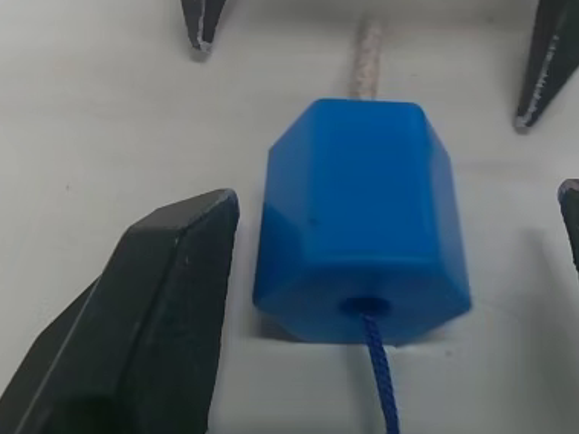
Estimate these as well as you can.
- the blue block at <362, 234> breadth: 3.0 centimetres.
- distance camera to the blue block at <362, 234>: 8.4 centimetres.
